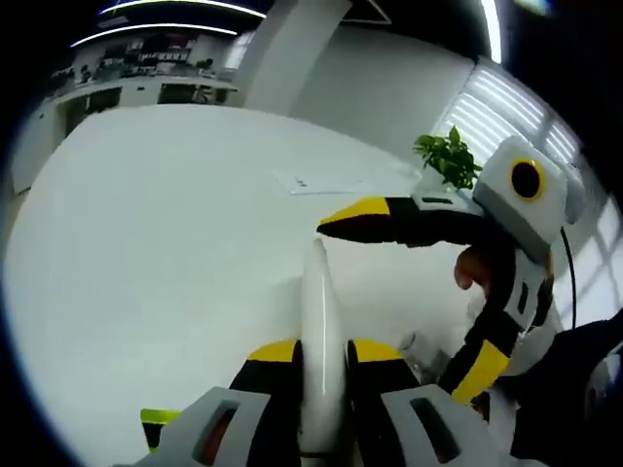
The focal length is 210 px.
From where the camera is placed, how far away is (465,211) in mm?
121

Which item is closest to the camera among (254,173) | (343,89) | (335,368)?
(335,368)

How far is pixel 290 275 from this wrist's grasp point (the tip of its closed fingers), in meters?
0.066

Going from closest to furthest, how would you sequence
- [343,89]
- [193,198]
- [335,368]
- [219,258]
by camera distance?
[335,368] < [219,258] < [193,198] < [343,89]

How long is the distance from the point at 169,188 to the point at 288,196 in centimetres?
16.0

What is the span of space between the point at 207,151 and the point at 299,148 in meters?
0.251

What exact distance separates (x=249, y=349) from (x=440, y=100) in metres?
2.765

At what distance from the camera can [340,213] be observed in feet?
0.425

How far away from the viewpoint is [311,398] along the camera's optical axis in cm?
7.3

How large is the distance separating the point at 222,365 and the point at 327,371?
70 millimetres

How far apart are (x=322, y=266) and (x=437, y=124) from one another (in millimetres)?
2593

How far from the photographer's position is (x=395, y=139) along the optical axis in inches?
86.52

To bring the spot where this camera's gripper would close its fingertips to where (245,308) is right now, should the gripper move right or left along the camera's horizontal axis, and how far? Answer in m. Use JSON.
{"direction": "left", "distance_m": 0.053}

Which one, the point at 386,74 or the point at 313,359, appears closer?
the point at 313,359

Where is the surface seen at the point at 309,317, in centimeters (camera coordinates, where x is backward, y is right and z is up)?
(-10.3, -0.6, -3.7)

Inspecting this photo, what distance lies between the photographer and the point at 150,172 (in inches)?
7.23

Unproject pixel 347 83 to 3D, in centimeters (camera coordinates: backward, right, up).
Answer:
(-231.0, 37.7, 238.7)

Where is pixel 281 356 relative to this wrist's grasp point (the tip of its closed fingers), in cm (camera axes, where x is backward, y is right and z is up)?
(4.0, -1.6, 0.0)

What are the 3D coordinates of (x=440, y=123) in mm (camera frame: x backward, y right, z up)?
(-1784, 1382, 1429)

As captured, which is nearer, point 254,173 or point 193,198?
point 193,198

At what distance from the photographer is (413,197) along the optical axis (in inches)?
5.32

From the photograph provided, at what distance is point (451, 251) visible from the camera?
0.454 metres

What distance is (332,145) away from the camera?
0.674m

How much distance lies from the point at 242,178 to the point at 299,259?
0.150 metres

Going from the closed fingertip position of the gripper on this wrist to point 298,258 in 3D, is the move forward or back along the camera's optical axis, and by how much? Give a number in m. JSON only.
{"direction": "forward", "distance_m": 0.077}

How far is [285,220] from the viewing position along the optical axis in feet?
0.774

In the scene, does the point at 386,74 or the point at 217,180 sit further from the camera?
the point at 386,74
